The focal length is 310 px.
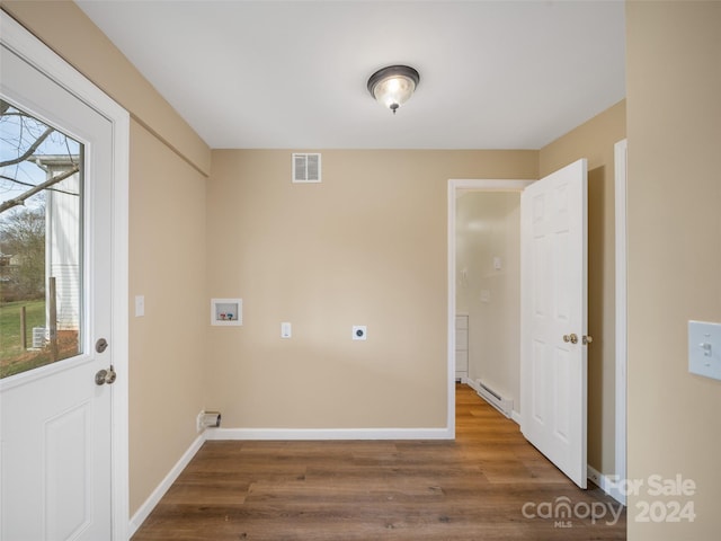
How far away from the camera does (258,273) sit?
2674 millimetres

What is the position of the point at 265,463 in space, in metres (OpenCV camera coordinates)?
(-0.70, 1.42, 2.30)

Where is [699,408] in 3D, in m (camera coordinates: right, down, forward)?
(0.78, 0.32, 0.72)

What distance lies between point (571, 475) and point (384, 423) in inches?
52.7

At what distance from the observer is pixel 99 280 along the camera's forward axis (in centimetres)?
146

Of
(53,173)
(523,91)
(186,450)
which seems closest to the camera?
(53,173)

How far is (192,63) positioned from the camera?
1592 millimetres

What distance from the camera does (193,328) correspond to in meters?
2.43

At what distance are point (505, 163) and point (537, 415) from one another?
2.09 meters

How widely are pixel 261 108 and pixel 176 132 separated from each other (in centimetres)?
59

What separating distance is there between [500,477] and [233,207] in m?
2.88

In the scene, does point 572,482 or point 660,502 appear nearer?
point 660,502

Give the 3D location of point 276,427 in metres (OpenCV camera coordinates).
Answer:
(-0.71, 1.33, 2.65)

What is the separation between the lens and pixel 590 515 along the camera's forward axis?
185 centimetres

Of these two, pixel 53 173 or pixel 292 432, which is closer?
pixel 53 173

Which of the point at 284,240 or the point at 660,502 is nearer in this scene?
the point at 660,502

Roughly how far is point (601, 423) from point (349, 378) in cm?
180

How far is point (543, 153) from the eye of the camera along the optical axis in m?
2.68

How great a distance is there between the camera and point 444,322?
106 inches

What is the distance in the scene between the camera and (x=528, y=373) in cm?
257

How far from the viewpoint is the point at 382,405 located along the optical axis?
2.67 m

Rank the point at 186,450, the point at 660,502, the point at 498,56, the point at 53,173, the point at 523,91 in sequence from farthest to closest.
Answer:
the point at 186,450
the point at 523,91
the point at 498,56
the point at 53,173
the point at 660,502

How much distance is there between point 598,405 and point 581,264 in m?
0.97
